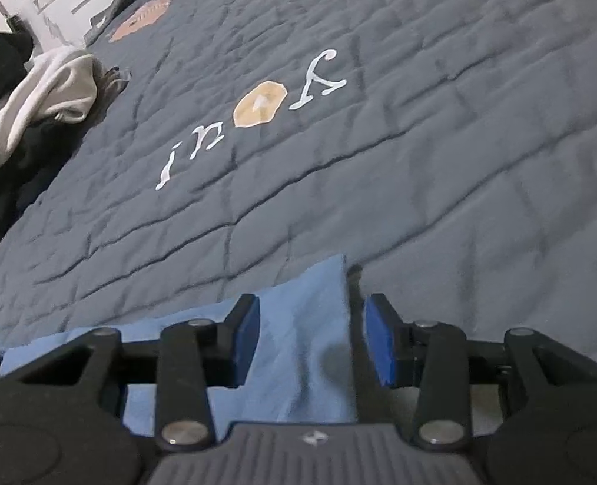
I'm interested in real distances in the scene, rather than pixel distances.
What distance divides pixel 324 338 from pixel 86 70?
66.2 cm

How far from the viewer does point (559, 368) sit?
0.075 metres

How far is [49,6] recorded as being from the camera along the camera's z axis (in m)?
1.442

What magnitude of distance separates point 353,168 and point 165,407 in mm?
240

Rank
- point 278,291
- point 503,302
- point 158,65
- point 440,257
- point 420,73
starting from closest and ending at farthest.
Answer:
point 503,302 < point 440,257 < point 278,291 < point 420,73 < point 158,65

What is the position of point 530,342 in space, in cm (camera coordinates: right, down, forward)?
(5.0, 2.3, 8.5)

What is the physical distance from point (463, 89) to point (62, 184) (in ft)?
1.692

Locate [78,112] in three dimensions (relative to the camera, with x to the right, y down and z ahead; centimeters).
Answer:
(-34.9, -19.6, 60.5)

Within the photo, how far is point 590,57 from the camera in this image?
22.3cm

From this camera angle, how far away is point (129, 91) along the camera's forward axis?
657 millimetres

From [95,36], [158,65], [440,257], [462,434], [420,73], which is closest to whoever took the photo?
[462,434]

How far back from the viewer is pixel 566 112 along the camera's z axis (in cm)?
21.4

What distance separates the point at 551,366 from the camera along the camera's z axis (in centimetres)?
7.7

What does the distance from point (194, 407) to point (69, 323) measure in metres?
0.332

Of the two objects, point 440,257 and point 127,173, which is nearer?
point 440,257

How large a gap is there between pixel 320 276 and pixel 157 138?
31.8 cm

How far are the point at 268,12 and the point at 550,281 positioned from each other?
55.1 cm

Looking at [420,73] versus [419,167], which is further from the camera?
[420,73]

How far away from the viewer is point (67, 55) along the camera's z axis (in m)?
0.645

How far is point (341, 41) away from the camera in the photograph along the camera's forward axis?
1.278 feet

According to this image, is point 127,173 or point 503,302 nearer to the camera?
point 503,302

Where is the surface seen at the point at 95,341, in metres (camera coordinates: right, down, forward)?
(-0.044, 0.022, 0.087)

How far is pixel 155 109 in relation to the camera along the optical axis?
0.530 m
